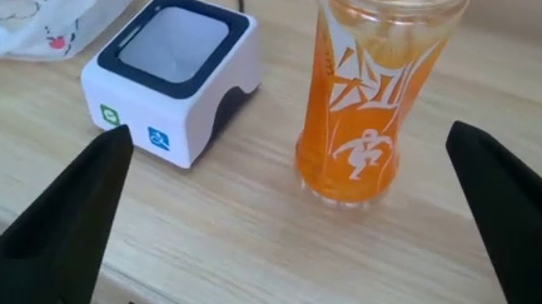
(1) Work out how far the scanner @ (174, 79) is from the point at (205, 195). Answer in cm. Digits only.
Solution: 8.7
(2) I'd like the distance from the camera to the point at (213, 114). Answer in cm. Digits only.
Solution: 30.3
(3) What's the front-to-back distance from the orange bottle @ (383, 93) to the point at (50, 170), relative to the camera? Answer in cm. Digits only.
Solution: 11.4
